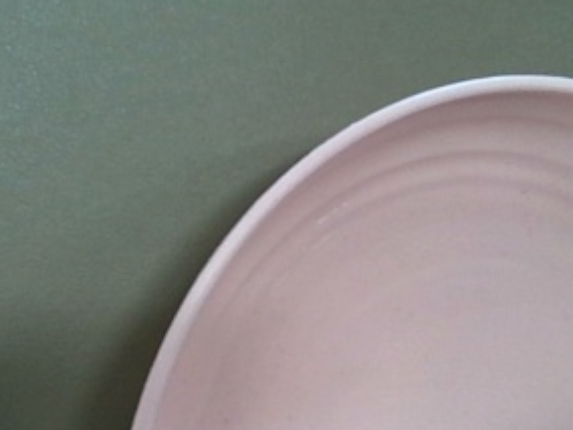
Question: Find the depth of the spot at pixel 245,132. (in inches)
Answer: around 7.0 in

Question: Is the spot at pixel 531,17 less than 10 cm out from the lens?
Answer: no

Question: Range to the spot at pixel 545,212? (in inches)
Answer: around 7.9 in

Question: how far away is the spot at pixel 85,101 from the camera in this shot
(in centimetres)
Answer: around 16.2 cm

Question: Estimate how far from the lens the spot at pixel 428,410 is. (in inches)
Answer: around 7.5 in

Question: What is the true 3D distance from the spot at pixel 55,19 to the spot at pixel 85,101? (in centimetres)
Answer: around 1.8 cm

